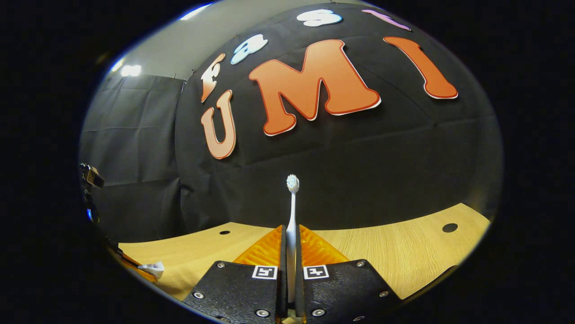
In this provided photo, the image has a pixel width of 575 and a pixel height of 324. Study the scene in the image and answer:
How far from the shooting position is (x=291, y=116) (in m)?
0.397

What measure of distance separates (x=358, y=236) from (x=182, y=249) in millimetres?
645

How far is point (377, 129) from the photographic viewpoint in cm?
29.7

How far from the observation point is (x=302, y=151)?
41.4cm

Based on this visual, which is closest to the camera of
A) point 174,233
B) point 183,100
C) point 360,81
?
point 360,81

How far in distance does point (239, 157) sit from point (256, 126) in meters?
0.160

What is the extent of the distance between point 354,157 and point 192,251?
2.160 ft

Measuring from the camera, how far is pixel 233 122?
51.9 centimetres

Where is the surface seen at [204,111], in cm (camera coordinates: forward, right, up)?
(63.5, -45.4, 33.2)

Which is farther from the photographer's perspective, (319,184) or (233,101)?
(233,101)

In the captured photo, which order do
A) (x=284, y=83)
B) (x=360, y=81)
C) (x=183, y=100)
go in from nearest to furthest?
1. (x=360, y=81)
2. (x=284, y=83)
3. (x=183, y=100)

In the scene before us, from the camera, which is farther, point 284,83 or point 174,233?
point 174,233

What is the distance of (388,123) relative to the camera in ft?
0.909

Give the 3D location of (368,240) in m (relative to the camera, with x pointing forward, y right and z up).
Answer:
(0.320, 0.228, -0.239)

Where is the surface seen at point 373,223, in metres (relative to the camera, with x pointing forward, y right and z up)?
(0.365, 0.264, -0.203)

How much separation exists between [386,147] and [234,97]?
1.836ft

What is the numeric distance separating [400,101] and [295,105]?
29.1cm

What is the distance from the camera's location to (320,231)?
476 millimetres

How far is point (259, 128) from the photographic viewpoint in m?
0.463

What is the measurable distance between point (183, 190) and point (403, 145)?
1070mm

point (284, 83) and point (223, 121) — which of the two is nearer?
point (284, 83)

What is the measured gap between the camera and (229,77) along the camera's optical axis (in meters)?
0.489

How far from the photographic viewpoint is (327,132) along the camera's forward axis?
36.4cm
